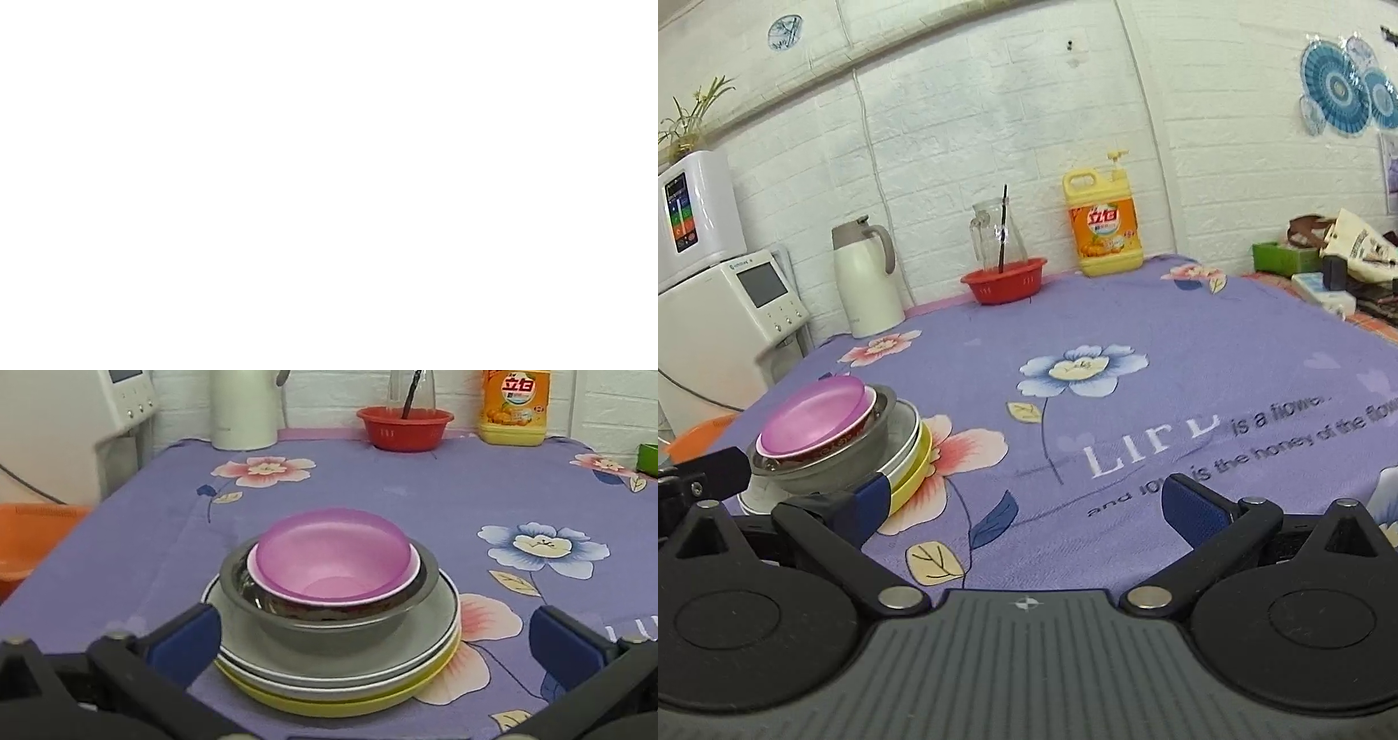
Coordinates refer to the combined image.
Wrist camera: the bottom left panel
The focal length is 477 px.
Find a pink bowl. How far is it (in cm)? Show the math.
Pixel: (334, 560)
Opposite edges: (247, 557), (419, 557)
Apparent size = 419 - 247 = 172 px
Real size ~ 11.1 cm
Distance = focal length * real size / apparent size = 477 * 11.1 / 172 = 30.8 cm
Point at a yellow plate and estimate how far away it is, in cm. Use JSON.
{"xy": [339, 700], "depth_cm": 24.5}
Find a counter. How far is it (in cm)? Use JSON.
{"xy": [366, 489], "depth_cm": 64.4}
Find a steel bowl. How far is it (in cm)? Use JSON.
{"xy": [327, 617], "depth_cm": 25.6}
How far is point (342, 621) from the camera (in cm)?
25.4
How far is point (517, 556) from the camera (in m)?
0.465
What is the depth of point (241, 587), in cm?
27.8
